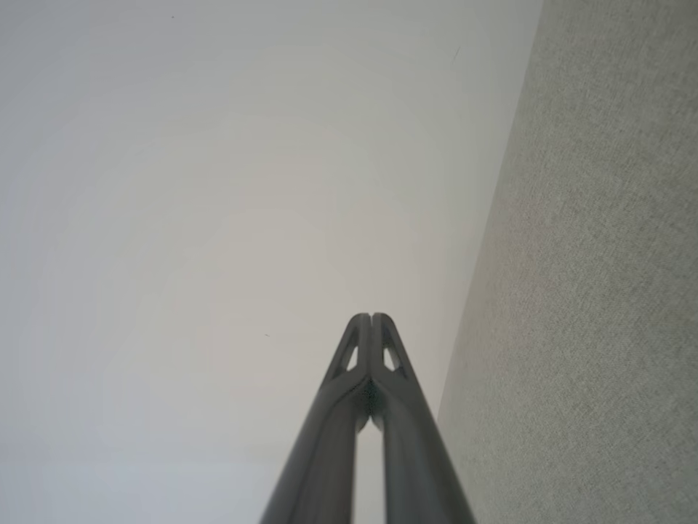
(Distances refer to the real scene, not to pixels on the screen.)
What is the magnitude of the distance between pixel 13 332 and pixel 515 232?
75.9 cm

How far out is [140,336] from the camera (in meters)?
0.604

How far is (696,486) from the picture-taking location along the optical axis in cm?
11.8

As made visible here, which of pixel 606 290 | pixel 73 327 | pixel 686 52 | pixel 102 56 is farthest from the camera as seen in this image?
pixel 73 327

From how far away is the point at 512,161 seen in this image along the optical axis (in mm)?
297

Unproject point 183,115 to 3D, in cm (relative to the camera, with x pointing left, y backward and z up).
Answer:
(20.8, -45.4, 18.5)

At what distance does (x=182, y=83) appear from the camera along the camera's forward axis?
438 millimetres

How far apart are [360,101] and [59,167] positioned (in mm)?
398

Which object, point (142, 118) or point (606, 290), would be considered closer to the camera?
point (606, 290)

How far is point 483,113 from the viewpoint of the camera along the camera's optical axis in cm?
48.7

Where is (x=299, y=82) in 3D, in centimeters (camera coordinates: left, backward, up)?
(6.1, -45.2, 22.8)

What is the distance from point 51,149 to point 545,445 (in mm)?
612

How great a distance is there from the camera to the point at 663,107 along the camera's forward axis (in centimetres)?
13.3

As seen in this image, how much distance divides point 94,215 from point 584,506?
0.606 meters

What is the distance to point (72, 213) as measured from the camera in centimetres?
49.5

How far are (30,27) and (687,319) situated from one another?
2.032ft

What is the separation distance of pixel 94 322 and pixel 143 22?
0.444 metres

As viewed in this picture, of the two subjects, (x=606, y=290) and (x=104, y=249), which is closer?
(x=606, y=290)

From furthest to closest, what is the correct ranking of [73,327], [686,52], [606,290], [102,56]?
[73,327] > [102,56] > [606,290] > [686,52]

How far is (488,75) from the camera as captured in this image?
1.515 ft

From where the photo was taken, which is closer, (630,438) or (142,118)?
(630,438)

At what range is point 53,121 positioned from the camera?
439 mm

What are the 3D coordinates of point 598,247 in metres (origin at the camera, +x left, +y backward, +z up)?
(-0.127, -0.173, 0.008)
